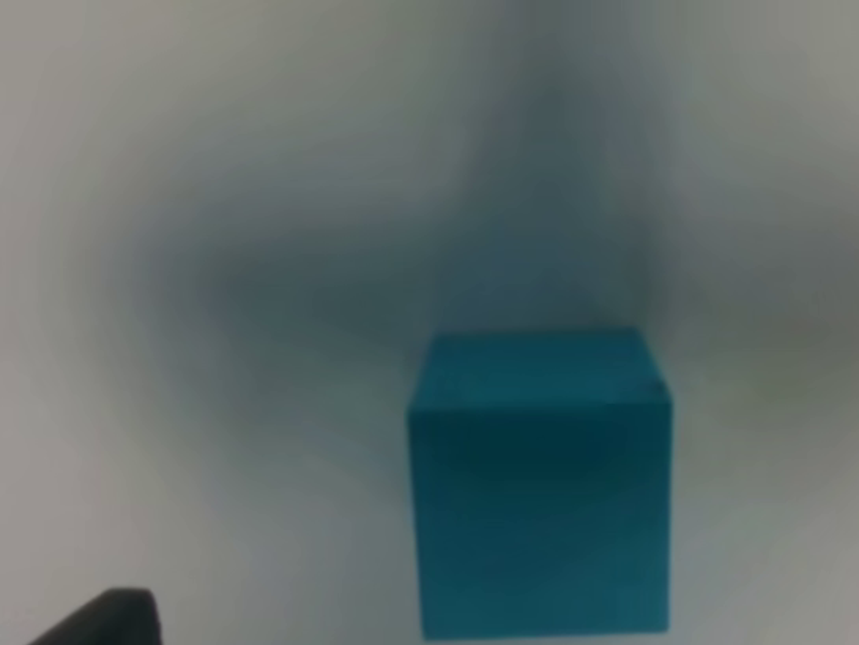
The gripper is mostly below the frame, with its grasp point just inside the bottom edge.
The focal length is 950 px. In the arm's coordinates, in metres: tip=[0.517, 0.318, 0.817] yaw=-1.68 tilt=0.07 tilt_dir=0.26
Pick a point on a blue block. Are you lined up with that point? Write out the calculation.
Blue block: pixel (541, 432)
Going straight down, the gripper lands at: (537, 517)
Gap right in the picture ≈ 0.000 m
Gap up in the picture ≈ 0.015 m
Picture right, in the arm's axes = (cos(yaw), sin(yaw)) = (cos(-1.68), sin(-1.68)) = (-0.109, -0.994)
Picture up, in the arm's axes = (-sin(yaw), cos(yaw)) = (0.994, -0.109)
Move = gap right × picture right + gap up × picture up = 0.000 × (-0.109, -0.994) + 0.015 × (0.994, -0.109) = (0.015, -0.002) m
Goal = tip + move = (0.517, 0.318) + (0.015, -0.002) = (0.532, 0.316) m
Length of the move = √(0.015² + (-0.002)²) = 0.015 m
Lined up (within 0.02 m)? 0.015 < 0.02, so yes
